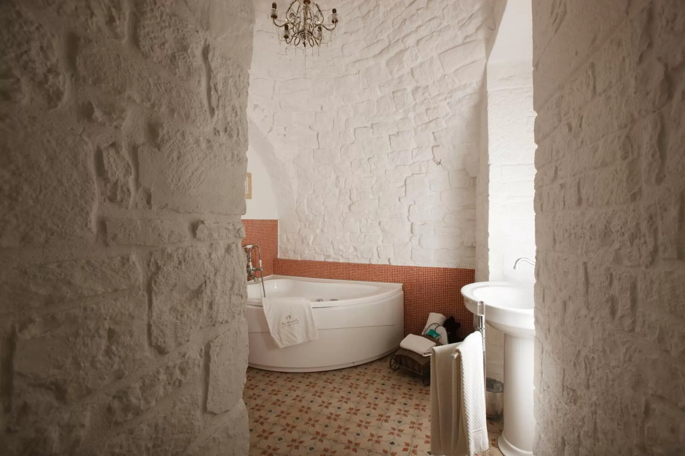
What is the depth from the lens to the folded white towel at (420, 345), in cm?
295.7
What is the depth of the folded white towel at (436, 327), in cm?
329.3
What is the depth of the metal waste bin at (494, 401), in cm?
238.9
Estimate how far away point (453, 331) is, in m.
3.338
